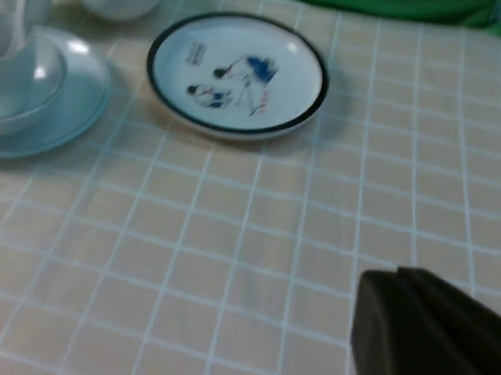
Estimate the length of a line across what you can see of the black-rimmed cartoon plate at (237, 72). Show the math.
Actual size ≈ 18.3 cm
Edges: (148, 69), (327, 84)
Size in pixels = √((327 - 148)² + (84 - 69)²) = 180 px
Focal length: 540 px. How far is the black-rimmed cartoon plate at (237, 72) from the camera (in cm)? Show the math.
Depth = focal length · actual size / size in pixels = 540 · 18.3 / 180 = 54.9 cm
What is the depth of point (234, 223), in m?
0.461
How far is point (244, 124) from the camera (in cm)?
53.0
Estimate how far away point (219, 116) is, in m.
0.535
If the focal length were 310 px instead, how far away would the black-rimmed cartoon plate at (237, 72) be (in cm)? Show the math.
Depth = focal length · actual size / size in pixels = 310 · 18.3 / 180 = 31.5 cm
